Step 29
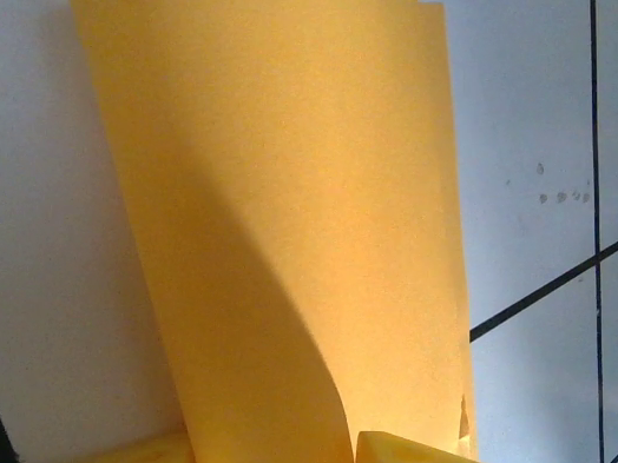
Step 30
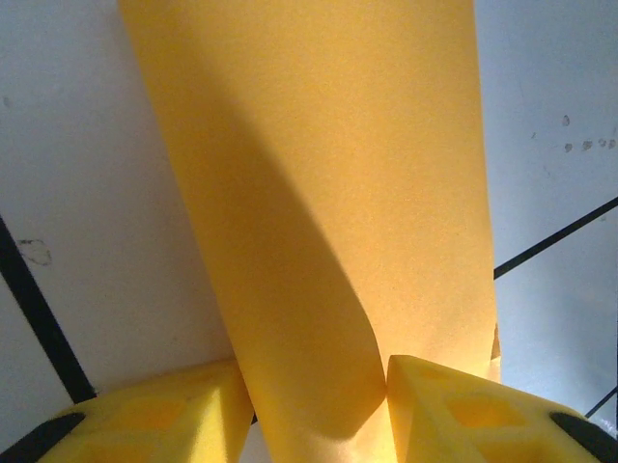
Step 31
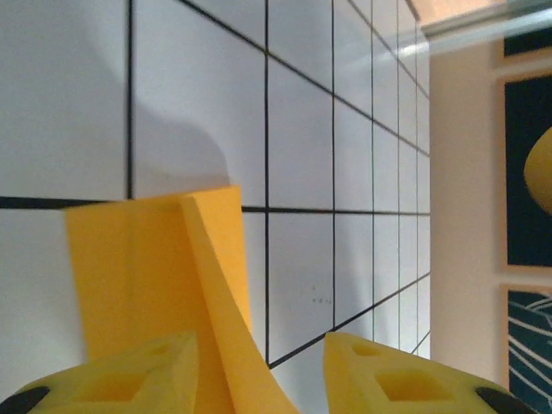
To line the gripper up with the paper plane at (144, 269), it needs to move 5 centimetres to the left.
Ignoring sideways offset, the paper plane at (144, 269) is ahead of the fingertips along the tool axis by 6 centimetres.
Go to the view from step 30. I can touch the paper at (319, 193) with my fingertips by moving 0 centimetres to the right, 4 centimetres up and 1 centimetre forward.
